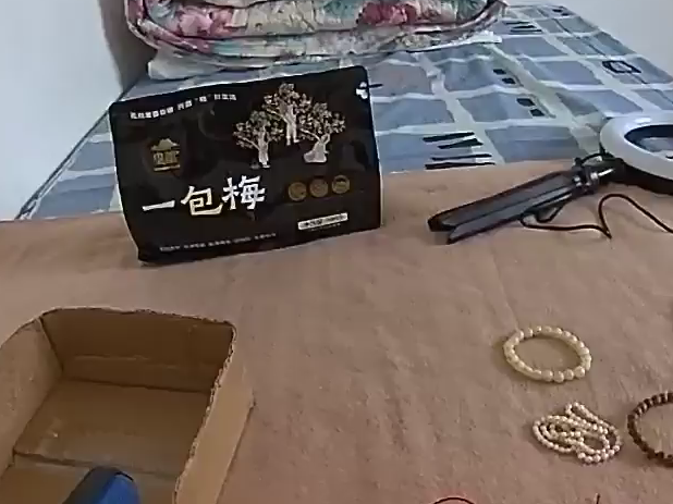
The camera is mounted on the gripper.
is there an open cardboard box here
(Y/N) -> Y.
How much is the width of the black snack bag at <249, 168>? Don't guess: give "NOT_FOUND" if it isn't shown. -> About 0.156 m.
